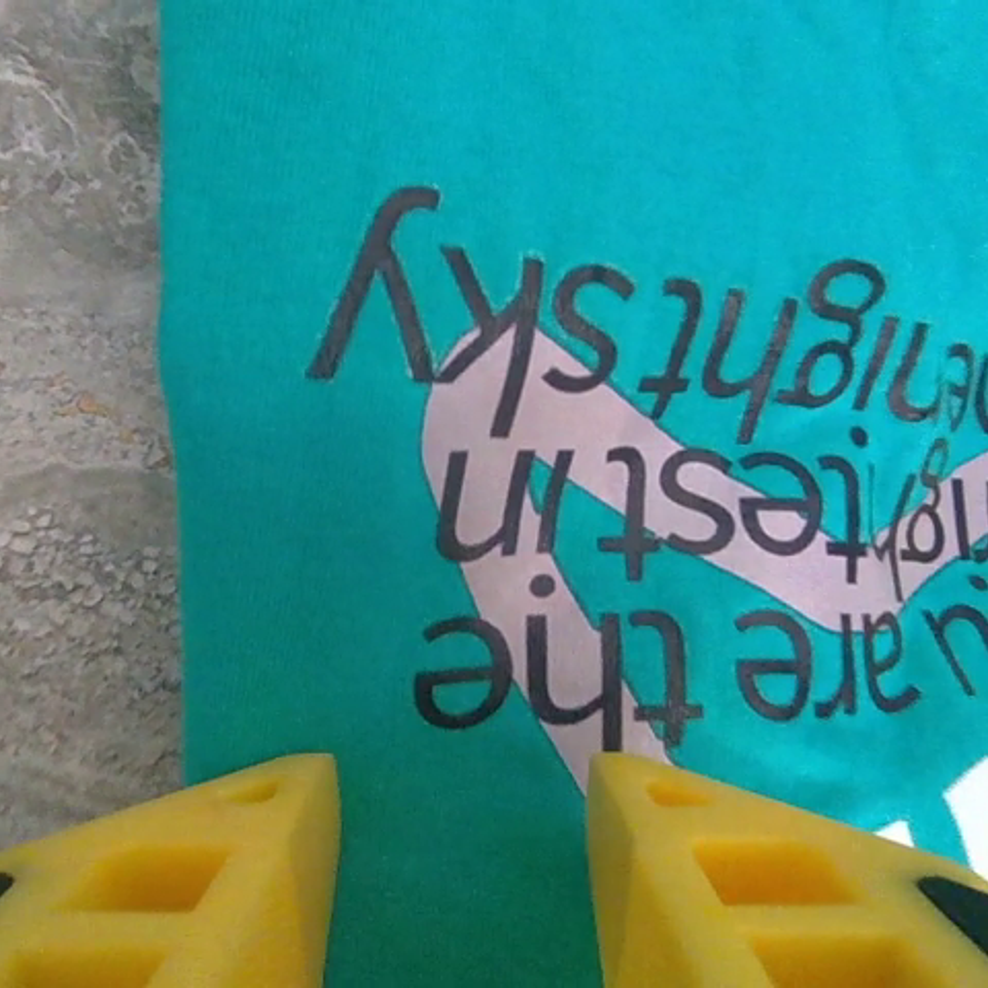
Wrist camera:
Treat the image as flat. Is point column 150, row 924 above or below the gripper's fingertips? below
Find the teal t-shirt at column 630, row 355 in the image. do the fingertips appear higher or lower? lower
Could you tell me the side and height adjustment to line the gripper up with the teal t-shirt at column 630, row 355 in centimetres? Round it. right by 2 cm / up by 4 cm
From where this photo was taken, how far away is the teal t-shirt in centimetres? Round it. 11 cm
